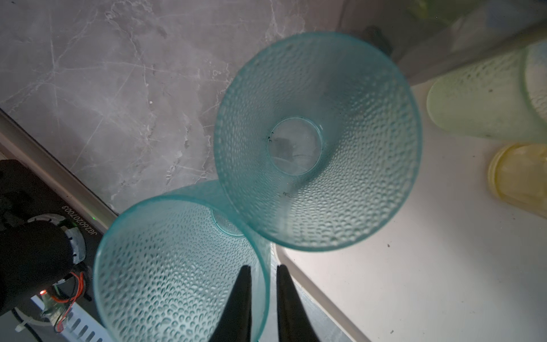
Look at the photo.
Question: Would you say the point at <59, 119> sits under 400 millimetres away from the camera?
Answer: Yes

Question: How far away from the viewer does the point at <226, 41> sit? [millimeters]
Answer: About 184 millimetres

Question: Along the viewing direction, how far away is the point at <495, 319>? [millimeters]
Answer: About 184 millimetres

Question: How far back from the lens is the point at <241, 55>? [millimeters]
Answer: About 184 millimetres

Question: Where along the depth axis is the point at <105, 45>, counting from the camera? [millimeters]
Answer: About 192 millimetres

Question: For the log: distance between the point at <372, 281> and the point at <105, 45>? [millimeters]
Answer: About 345 millimetres

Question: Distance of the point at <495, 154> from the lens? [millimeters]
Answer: About 172 millimetres

